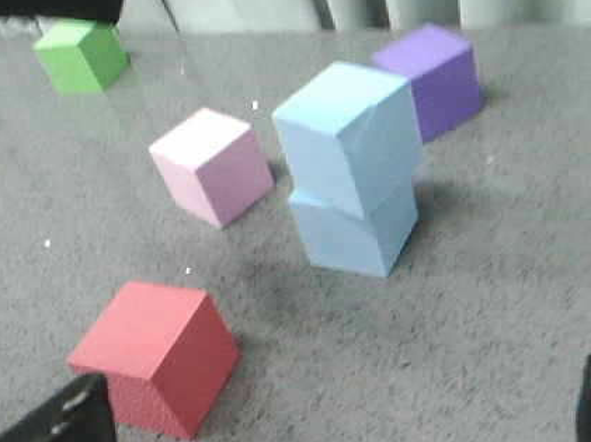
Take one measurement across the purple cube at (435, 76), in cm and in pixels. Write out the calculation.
True span ≈ 8.2 cm
Endpoints: (411, 34), (462, 122)
Span in pixels = √((462 − 411)² + (122 − 34)²) = 102 px
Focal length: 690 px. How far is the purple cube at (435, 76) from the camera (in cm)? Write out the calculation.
Distance = focal length × true span / span in pixels = 690 × 8.2 / 102 = 55.5 cm
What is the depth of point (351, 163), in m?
0.387
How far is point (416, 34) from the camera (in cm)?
56.7
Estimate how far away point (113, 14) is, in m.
0.297
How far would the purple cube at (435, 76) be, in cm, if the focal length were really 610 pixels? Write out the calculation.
Distance = focal length × true span / span in pixels = 610 × 8.2 / 102 = 49.0 cm
